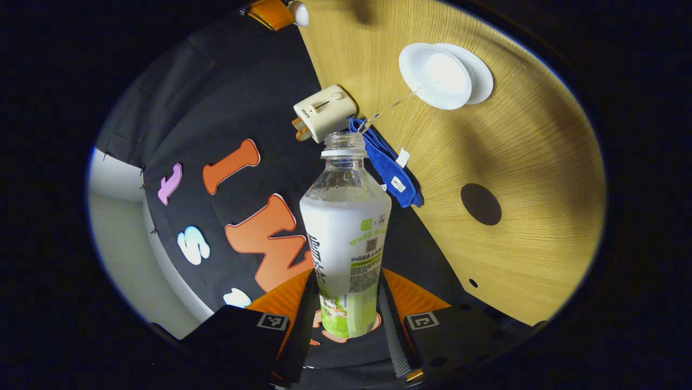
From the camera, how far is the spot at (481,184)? About 227 mm.
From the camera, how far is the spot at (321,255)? About 95 mm.
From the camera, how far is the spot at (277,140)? About 566 mm.
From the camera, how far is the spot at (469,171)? About 239 mm.
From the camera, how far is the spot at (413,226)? About 580 mm.
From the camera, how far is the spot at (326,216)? About 85 mm.
